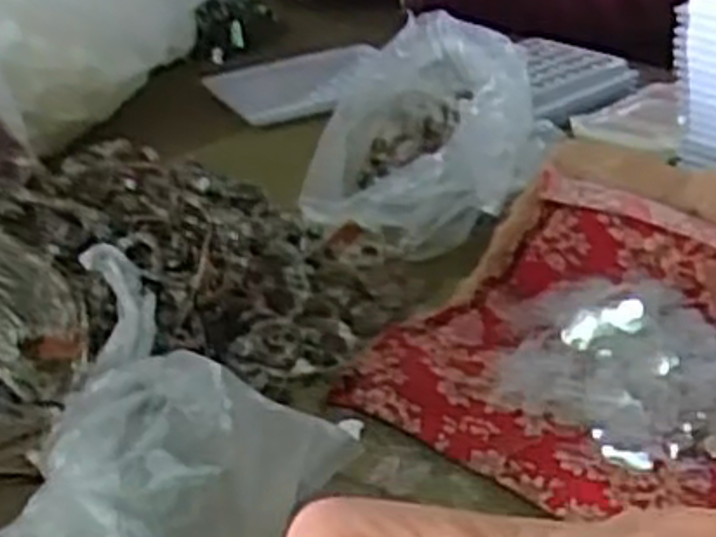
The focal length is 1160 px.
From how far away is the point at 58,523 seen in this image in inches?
13.84

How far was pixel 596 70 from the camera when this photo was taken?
754 mm

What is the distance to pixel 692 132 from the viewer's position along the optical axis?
587mm

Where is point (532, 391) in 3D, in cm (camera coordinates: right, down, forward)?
(6.7, 4.8, 44.3)

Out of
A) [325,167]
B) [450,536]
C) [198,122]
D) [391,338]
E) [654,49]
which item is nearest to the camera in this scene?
[450,536]

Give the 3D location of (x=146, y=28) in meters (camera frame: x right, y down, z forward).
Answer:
(-0.130, -0.149, 0.742)

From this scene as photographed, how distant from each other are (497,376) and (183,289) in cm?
13.2

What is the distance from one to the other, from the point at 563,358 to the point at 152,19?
0.40 metres

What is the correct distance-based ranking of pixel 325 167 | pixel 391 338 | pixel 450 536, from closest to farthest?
pixel 450 536
pixel 391 338
pixel 325 167

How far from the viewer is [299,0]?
1.03m

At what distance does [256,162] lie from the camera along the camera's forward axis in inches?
30.15

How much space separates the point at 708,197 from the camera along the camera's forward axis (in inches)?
19.94

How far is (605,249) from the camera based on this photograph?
0.51m

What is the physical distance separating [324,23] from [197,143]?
30.4 cm

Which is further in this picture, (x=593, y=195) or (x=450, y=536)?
(x=593, y=195)

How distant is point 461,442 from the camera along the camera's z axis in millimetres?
432

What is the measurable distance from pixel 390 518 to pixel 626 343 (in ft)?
0.97

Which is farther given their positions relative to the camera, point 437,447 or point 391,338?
point 391,338

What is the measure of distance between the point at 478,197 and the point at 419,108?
0.13m

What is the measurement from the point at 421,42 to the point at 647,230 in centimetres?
18.6

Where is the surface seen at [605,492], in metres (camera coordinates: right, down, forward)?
(0.084, 0.077, 0.389)

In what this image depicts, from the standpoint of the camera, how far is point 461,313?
0.51 metres

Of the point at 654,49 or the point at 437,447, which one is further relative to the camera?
the point at 654,49
